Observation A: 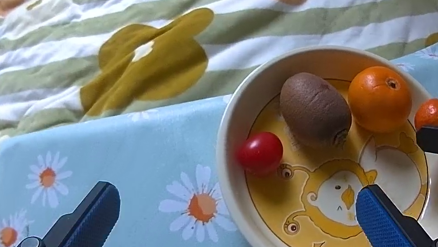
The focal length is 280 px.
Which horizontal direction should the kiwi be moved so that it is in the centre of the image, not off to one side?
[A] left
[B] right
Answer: [A]
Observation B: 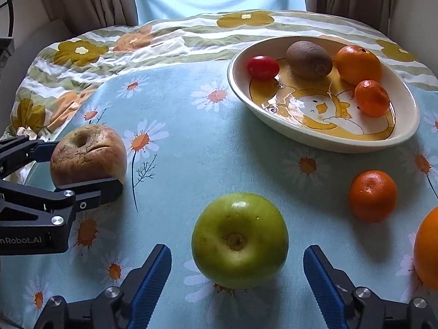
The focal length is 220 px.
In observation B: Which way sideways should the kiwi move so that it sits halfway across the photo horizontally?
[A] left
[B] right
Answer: [A]
